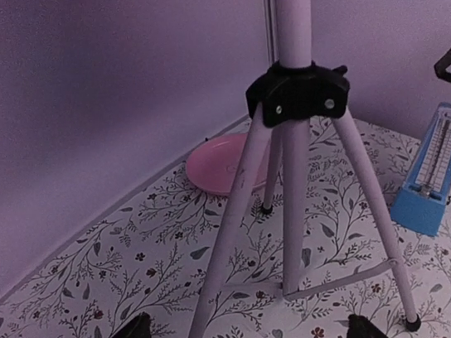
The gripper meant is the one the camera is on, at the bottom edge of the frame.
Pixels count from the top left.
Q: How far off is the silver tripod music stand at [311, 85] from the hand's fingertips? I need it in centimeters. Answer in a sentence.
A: Measured at the fingertips, my distance to the silver tripod music stand is 12.8 cm.
